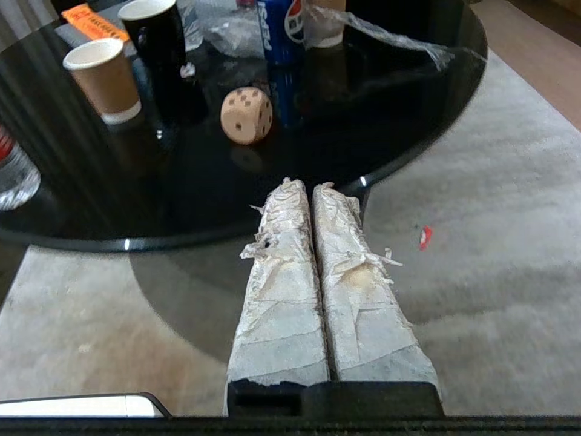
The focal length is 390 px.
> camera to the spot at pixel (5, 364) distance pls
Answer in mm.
812 mm.
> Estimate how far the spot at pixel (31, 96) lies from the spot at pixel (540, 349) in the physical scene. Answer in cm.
102.7 cm.
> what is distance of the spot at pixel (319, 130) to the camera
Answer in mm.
507 mm.
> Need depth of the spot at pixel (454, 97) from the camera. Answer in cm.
52.4 cm.
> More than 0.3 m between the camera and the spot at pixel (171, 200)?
Yes.
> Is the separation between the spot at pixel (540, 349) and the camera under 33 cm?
No.
